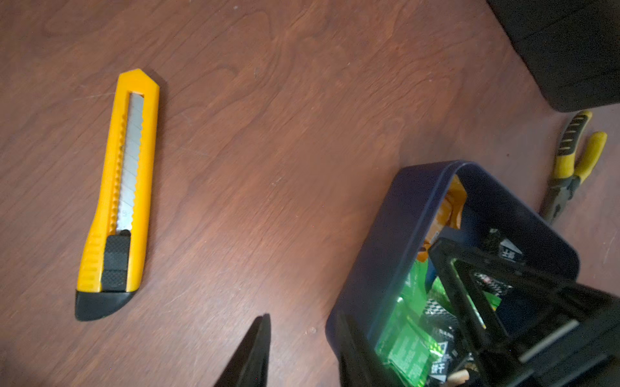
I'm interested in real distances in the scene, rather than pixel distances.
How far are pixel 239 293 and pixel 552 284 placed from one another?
0.212 meters

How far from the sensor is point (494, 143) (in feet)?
0.818

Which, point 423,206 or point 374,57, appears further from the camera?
point 374,57

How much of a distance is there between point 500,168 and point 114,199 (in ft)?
1.223

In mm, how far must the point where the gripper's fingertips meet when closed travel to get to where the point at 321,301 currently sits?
112

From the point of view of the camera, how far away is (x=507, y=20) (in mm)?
232

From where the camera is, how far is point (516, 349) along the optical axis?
0.131 m

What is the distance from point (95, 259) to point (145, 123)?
8.9cm

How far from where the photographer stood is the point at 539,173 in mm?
272

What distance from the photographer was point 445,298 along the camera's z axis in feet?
0.701

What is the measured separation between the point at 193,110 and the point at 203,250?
0.101m

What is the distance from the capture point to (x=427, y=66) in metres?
0.220

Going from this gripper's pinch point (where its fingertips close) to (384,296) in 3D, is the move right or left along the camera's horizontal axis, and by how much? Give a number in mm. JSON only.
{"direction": "right", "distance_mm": 55}

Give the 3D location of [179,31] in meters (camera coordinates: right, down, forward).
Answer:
(-0.093, -0.115, 0.159)

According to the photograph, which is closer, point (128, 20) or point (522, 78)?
point (128, 20)

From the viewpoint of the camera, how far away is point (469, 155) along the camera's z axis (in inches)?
9.44

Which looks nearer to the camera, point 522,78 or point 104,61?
point 104,61

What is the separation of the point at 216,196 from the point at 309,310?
0.124 m

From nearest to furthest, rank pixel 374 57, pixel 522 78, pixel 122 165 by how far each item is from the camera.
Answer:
pixel 122 165, pixel 374 57, pixel 522 78

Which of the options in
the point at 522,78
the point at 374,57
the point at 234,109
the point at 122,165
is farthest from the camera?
the point at 522,78

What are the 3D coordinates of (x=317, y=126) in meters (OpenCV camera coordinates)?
(0.010, -0.059, 0.191)

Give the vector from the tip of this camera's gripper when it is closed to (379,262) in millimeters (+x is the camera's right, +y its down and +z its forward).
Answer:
(59, -1, 80)

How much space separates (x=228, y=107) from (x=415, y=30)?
0.196m

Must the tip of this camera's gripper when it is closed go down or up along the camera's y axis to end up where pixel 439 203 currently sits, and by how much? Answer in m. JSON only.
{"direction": "up", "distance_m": 0.047}

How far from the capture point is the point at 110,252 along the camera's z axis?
0.142 m

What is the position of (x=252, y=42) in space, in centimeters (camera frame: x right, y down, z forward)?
(-4.3, -11.6, 17.4)

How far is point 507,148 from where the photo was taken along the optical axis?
255 millimetres
